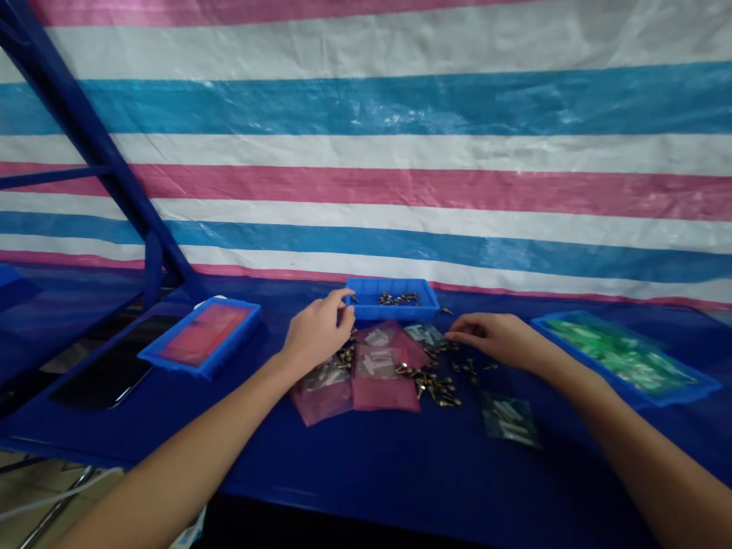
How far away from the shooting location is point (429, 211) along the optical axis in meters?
0.436

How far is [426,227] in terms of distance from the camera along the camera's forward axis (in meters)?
0.452

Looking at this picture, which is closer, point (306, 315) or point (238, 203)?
point (306, 315)

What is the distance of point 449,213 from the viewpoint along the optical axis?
0.438m

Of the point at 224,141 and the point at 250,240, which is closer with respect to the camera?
the point at 224,141

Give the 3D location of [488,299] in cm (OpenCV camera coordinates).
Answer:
(24.4, 6.6, 53.0)

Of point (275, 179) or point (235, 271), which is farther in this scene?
point (235, 271)

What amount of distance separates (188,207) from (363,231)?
332mm

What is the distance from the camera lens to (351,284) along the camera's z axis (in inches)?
18.08

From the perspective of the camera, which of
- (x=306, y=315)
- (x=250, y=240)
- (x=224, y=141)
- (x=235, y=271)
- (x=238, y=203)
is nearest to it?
(x=306, y=315)

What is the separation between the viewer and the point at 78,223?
1.475ft

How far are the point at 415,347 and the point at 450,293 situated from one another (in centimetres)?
21.1

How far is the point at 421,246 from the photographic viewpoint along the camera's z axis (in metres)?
0.480

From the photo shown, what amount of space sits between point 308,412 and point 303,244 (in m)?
0.363

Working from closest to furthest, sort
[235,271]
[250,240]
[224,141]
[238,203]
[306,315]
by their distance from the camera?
1. [306,315]
2. [224,141]
3. [238,203]
4. [250,240]
5. [235,271]

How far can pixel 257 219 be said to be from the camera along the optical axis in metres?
0.431

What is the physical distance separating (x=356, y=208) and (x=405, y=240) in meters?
0.121

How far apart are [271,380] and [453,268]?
403 millimetres

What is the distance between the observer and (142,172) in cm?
36.0

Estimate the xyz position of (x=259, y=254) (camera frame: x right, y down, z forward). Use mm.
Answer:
(-228, -57, 484)

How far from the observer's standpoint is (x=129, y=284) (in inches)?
22.77

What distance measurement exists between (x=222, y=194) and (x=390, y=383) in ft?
1.567

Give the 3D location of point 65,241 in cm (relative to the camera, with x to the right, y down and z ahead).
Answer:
(-71.7, -10.6, 47.6)
